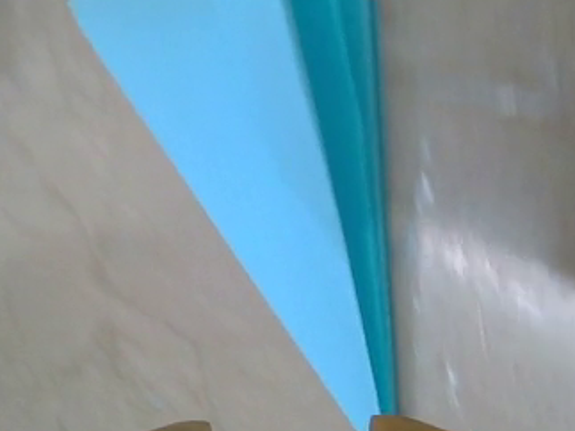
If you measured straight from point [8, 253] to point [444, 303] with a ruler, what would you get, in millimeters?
187 millimeters

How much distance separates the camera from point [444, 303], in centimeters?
12.7 centimeters

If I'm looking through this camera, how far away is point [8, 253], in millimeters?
260 millimeters

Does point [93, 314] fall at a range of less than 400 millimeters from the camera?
yes

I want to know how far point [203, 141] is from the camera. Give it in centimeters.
16.3 centimeters

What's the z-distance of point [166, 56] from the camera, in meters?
0.165 meters

